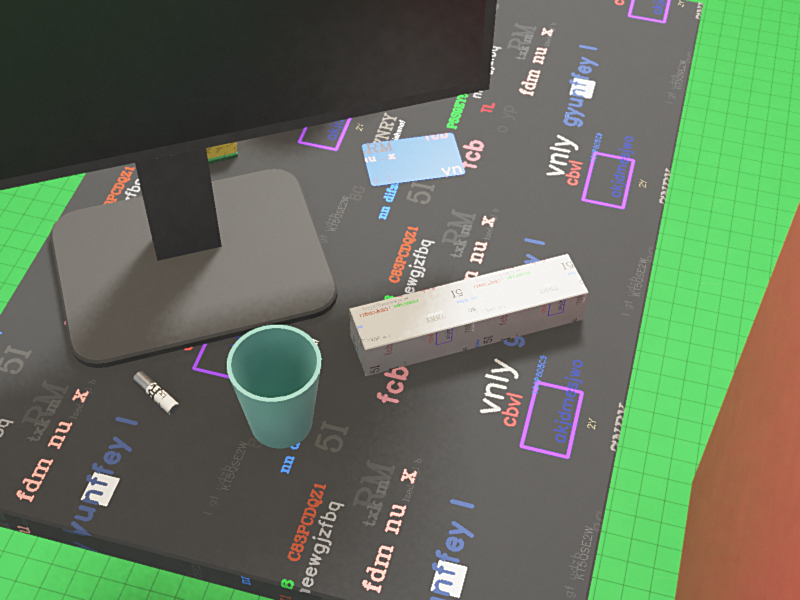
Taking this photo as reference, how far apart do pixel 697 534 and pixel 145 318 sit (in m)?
1.018

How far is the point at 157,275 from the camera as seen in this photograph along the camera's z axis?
1024 millimetres

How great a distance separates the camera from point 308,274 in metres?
1.026

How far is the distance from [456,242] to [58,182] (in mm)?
1491

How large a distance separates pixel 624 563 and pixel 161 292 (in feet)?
3.603

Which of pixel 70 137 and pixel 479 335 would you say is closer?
pixel 70 137

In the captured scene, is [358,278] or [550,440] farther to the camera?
[358,278]

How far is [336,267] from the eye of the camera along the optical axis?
1.044 metres

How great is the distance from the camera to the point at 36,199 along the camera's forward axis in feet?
7.670

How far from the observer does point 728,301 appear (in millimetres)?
2198

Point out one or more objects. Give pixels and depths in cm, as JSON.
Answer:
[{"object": "box", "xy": [467, 314], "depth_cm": 96.8}, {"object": "card", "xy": [412, 159], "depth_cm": 112.4}]

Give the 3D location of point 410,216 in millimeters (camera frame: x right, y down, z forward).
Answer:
(9, -73, 1081)

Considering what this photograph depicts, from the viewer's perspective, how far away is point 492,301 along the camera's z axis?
3.202ft

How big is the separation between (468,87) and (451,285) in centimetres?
15.7

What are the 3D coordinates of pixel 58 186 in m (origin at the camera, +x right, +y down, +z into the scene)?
(-0.653, -0.217, 2.359)

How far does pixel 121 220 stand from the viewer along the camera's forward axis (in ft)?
3.485

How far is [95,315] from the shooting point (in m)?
0.998

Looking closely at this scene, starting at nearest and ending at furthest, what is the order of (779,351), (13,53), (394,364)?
(13,53)
(394,364)
(779,351)
